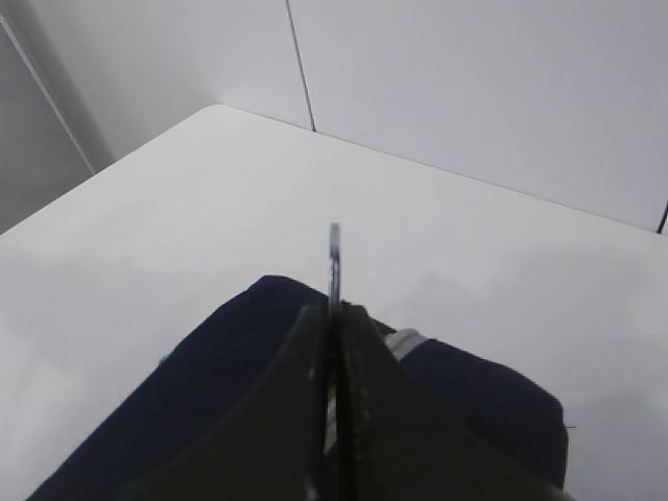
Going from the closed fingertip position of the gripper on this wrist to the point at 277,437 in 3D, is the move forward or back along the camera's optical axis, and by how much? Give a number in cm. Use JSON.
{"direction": "back", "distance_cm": 5.2}

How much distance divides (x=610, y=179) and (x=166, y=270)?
0.437 metres

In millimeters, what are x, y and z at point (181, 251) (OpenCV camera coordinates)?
(-167, 21, 554)

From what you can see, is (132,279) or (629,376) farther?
(132,279)

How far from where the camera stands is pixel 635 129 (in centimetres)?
42.5

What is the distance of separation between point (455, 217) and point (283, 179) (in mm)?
219

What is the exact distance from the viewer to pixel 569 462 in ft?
1.096

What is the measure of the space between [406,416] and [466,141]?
1.639 feet

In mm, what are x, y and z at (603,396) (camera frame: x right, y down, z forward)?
(188, 116, 363)

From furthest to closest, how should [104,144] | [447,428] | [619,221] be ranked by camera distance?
1. [104,144]
2. [619,221]
3. [447,428]

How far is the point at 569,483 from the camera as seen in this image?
325 millimetres

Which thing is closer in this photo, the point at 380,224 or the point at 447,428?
the point at 447,428

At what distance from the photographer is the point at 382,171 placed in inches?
23.74

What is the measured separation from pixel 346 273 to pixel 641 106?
284mm

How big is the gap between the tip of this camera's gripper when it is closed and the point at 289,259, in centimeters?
39.9

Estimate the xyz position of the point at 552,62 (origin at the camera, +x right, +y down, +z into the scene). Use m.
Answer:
(0.182, -0.142, 0.435)

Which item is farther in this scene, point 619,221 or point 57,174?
point 57,174

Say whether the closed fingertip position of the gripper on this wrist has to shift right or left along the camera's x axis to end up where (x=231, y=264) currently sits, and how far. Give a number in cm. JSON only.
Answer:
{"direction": "left", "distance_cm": 10.6}

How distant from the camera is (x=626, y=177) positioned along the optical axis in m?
0.454

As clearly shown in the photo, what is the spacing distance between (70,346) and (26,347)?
4.5cm

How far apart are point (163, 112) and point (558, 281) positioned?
75.3cm

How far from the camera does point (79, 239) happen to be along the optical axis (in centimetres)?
59.9

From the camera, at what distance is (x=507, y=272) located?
18.09 inches

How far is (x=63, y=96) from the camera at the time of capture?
1.186 metres

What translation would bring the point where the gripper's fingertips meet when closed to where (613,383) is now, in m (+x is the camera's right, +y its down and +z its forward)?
(0.199, 0.083, 0.247)

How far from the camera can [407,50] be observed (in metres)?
0.521

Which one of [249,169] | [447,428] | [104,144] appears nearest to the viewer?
[447,428]
